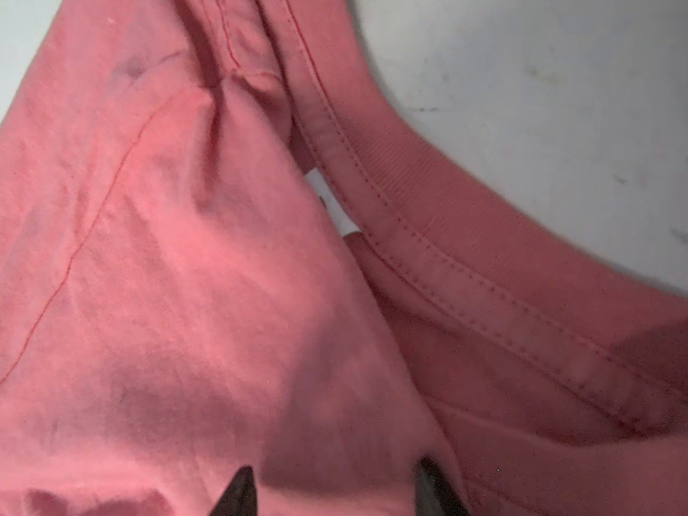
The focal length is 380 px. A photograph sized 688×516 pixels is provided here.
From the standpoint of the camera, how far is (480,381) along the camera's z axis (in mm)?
92

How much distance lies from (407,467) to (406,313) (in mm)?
34

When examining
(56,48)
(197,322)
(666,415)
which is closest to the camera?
(666,415)

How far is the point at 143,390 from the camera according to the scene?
0.374ft

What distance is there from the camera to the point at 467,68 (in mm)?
99

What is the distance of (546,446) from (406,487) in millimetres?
32

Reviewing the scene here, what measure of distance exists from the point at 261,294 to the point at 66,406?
3.30 inches

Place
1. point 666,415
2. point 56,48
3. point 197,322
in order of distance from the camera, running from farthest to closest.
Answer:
point 56,48
point 197,322
point 666,415

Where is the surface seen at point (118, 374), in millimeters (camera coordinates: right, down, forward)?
(-71, 35, 118)

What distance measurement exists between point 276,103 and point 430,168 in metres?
0.045

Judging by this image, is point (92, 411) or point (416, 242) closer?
point (416, 242)

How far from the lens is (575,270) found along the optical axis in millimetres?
87

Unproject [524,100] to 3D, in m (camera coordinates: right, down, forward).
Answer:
(0.043, -0.035, 0.094)

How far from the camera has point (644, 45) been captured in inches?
3.38

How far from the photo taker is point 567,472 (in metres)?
0.084

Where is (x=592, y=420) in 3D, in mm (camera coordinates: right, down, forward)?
(53, 33, 85)

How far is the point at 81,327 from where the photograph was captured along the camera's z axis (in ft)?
0.407

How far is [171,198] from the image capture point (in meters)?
0.110

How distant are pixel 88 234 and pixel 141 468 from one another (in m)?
0.072

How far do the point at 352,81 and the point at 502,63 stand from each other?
0.123 feet

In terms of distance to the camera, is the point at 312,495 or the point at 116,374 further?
the point at 116,374

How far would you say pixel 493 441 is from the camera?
88mm
